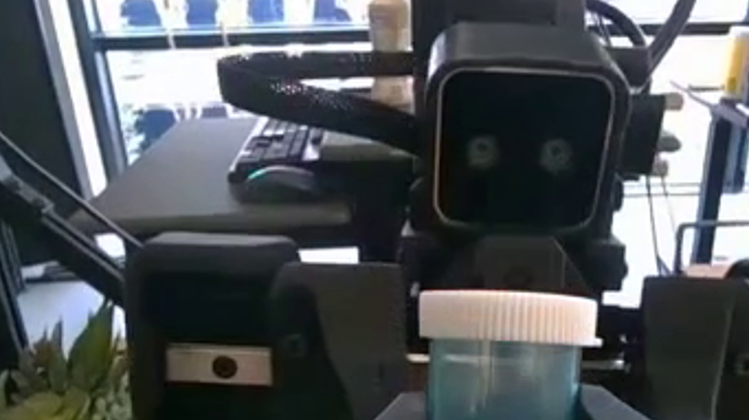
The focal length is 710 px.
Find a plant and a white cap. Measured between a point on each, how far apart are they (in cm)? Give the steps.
Plant: at (56, 403), depth ≈ 49.7 cm
White cap: at (523, 317), depth ≈ 9.8 cm
Gap in the image plane ≈ 29.0 cm
Depth gap = 49.7 − 9.8 = 39.9 cm
Total distance = √(gap in the image plane² + depth gap²) = √(29.0² + 39.9²) = 49.3 cm
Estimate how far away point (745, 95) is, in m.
2.17
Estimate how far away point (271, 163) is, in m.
0.97
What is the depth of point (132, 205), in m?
0.92
